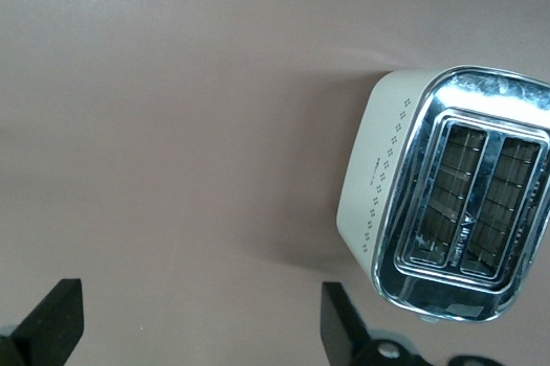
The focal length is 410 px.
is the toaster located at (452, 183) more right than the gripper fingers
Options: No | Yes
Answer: Yes
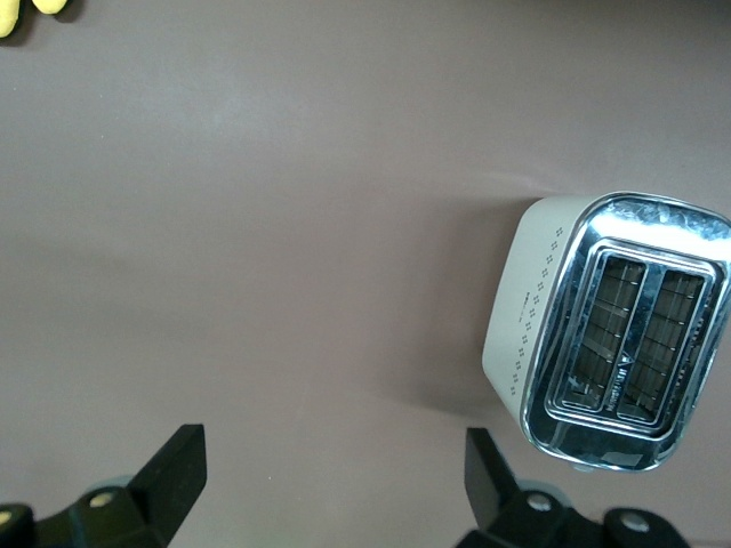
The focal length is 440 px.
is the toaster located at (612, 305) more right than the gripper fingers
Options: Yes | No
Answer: Yes
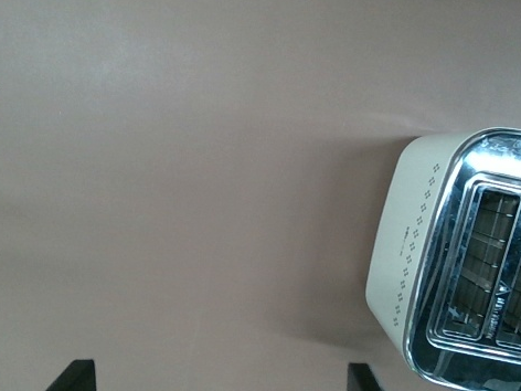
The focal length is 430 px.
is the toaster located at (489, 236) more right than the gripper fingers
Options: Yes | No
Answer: Yes
